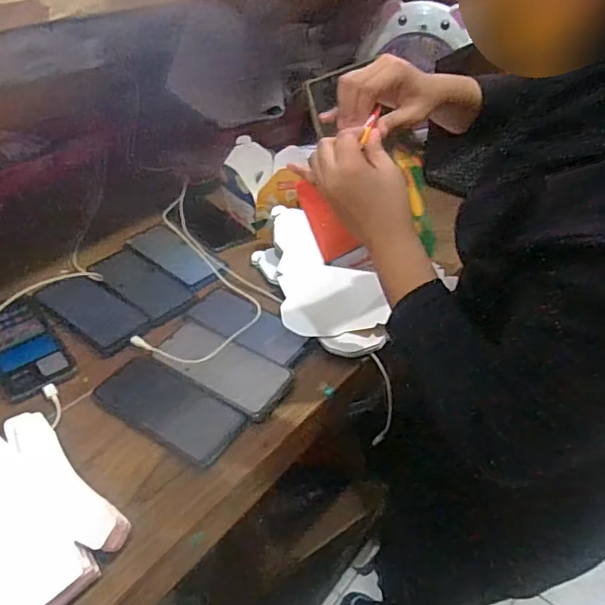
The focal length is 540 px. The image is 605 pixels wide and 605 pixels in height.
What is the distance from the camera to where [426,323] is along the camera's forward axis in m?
1.089

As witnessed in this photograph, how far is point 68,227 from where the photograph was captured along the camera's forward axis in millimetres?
928

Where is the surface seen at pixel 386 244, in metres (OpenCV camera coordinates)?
(0.073, -0.051, 0.472)

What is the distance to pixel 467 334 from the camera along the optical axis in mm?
1045

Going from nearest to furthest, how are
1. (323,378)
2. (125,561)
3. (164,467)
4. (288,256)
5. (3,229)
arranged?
(125,561) < (164,467) < (323,378) < (288,256) < (3,229)

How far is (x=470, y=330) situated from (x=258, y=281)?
0.471m

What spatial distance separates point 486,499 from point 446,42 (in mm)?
888

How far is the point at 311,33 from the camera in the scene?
1070 millimetres

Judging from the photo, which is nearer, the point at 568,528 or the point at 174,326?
the point at 174,326

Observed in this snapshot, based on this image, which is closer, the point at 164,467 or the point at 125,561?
the point at 125,561

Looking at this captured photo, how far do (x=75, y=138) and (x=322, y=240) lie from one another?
22.28 inches

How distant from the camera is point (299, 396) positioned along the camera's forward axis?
618mm

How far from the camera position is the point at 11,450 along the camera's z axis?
0.517 m

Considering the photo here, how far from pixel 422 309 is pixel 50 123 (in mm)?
747

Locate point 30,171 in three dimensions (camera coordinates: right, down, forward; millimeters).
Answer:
(-447, -216, 889)

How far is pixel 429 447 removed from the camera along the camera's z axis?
1.128 meters

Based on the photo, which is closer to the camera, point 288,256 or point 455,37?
point 288,256

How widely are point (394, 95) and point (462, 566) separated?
94.7 centimetres

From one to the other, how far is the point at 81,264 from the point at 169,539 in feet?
1.428

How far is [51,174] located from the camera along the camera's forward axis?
89.8 cm

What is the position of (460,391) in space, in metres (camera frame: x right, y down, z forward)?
(0.315, 0.177, 1.080)

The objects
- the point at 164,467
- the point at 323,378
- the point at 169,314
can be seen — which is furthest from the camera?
the point at 169,314

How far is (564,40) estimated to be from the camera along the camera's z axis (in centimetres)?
78.1
